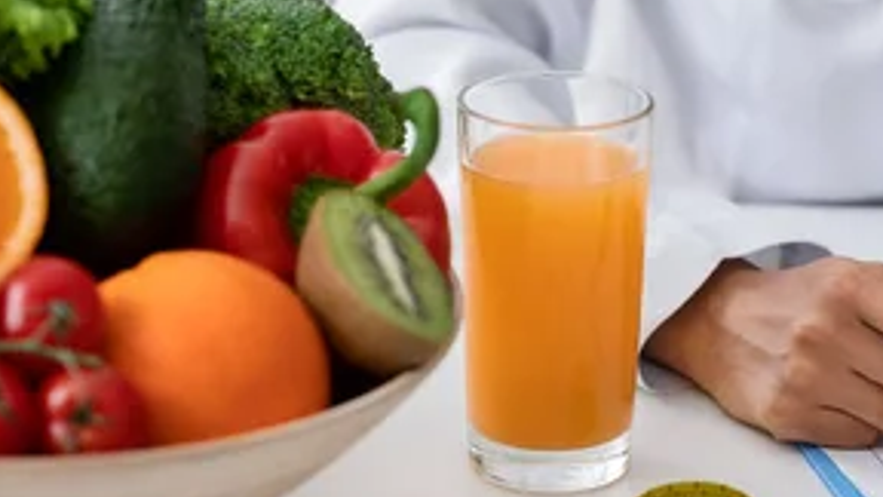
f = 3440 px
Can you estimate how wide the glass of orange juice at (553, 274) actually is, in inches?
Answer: The breadth of the glass of orange juice at (553, 274) is about 2.4 in.
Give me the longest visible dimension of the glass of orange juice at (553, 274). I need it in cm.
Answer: Lengthwise, the glass of orange juice at (553, 274) comes in at around 14.6 cm.
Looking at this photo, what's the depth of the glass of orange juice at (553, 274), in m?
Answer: The distance between the lens and the glass of orange juice at (553, 274) is 1.191 m.
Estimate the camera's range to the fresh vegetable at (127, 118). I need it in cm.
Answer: The fresh vegetable at (127, 118) sits 106.0 cm from the camera.
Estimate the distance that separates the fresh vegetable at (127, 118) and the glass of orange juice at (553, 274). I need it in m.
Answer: A string stretched from the fresh vegetable at (127, 118) to the glass of orange juice at (553, 274) would measure 0.184 m.
